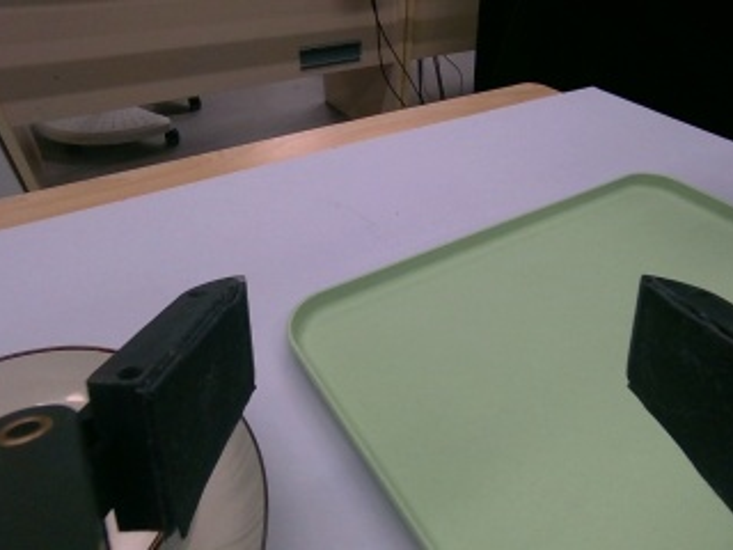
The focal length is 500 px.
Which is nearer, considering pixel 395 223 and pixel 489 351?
pixel 489 351

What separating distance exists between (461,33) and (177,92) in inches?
36.15

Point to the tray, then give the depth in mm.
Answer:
[544,333], 299 mm

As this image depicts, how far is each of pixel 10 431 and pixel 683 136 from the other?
636 millimetres

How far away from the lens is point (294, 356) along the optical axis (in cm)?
28.7

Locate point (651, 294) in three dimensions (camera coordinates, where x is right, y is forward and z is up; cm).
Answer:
(5.2, 8.8, -0.4)

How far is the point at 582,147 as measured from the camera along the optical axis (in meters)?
0.506

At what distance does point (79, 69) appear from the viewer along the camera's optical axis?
124.0cm

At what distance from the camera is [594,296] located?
32.5 cm

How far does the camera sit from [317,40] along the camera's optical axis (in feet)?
4.793

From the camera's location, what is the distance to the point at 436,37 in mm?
1605

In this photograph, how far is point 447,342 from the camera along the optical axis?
294 millimetres

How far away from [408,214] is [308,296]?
0.135 m

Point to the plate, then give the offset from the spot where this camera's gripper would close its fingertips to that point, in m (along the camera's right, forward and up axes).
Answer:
(8,383), offset (-0.150, 0.080, -0.034)

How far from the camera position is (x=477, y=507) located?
0.218 meters

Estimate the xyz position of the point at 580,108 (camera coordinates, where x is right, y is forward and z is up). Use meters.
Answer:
(0.259, 0.588, 0.201)

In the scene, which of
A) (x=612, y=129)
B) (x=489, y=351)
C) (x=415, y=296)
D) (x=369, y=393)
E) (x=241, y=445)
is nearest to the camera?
(x=241, y=445)

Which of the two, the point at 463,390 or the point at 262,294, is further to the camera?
the point at 262,294

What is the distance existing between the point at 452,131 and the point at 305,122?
1.522 metres
